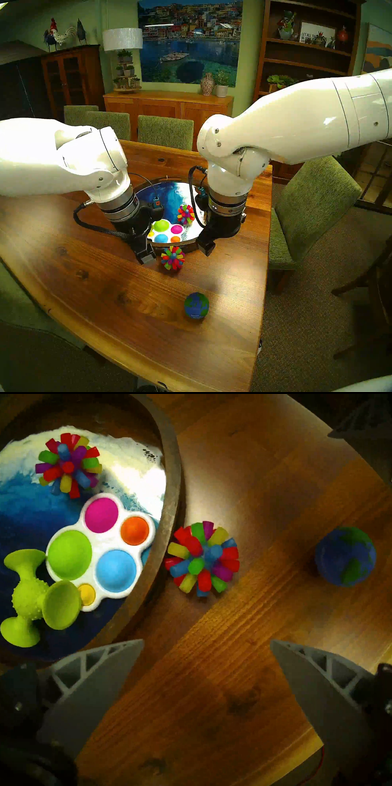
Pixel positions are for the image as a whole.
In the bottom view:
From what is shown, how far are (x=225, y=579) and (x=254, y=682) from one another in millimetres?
142

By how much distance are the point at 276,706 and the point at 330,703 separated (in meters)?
0.21

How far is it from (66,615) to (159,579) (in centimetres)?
10.6

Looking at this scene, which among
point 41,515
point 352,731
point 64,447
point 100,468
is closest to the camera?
point 352,731

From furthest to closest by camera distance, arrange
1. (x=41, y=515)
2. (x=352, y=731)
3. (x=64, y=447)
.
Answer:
(x=41, y=515) > (x=64, y=447) > (x=352, y=731)

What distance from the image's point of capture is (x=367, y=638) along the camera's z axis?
21.8cm

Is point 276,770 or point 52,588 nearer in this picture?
point 52,588

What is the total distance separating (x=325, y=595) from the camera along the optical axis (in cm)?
22.3

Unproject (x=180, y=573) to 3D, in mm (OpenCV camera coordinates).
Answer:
(-14, -15, 175)

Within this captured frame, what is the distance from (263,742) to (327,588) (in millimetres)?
221

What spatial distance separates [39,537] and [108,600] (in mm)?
136

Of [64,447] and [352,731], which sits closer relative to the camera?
[352,731]

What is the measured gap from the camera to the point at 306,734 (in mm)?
222

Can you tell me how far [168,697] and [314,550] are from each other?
260mm

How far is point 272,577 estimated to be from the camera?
8.94 inches

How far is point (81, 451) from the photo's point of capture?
0.17 m

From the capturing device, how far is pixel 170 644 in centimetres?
23.3

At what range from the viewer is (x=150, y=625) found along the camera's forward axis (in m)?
0.23

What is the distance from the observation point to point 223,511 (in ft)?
0.76

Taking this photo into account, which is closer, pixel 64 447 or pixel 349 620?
pixel 64 447

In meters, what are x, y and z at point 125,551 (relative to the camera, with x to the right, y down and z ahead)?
(-0.080, -0.044, 0.216)

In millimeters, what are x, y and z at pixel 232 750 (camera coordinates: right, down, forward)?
(48, 215, 228)

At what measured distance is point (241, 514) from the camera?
230 millimetres
